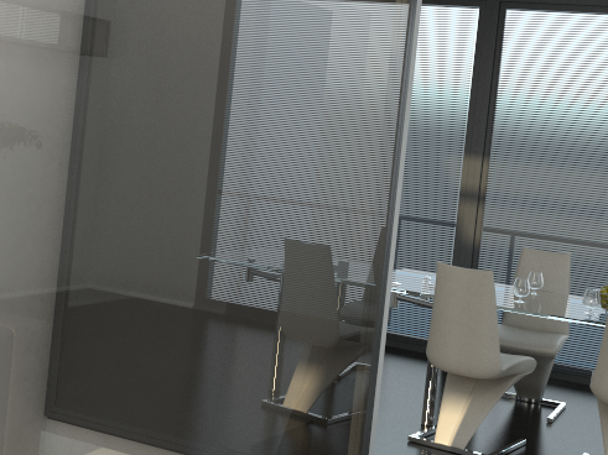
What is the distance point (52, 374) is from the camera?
9.53 ft

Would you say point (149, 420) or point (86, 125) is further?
point (149, 420)

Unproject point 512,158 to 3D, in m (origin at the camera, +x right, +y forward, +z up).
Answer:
(1.51, 7.88, 0.50)

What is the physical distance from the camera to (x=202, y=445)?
3.59m

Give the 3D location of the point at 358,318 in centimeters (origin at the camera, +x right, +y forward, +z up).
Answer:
(22, 452, -37)

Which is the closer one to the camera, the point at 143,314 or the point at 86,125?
the point at 86,125

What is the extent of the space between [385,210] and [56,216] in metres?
2.03

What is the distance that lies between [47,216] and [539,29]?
565 cm

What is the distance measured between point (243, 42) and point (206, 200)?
1.70 ft

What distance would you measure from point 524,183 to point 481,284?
2519 mm

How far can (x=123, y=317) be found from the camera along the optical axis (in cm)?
313

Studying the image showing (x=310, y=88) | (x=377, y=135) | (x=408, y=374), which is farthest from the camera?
(x=408, y=374)

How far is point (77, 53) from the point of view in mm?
2808

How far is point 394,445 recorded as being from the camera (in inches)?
224

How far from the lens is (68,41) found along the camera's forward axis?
277cm

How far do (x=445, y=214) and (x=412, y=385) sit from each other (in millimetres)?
1544

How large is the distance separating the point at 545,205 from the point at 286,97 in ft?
14.4

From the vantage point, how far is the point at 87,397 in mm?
3046

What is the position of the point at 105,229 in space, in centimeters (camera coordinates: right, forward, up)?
(-53, 301, 0)

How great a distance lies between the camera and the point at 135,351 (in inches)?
126

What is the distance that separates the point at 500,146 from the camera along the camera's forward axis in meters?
7.90

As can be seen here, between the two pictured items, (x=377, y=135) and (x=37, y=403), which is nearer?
(x=37, y=403)

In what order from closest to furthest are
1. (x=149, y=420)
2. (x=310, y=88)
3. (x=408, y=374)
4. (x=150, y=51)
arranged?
(x=150, y=51) < (x=149, y=420) < (x=310, y=88) < (x=408, y=374)
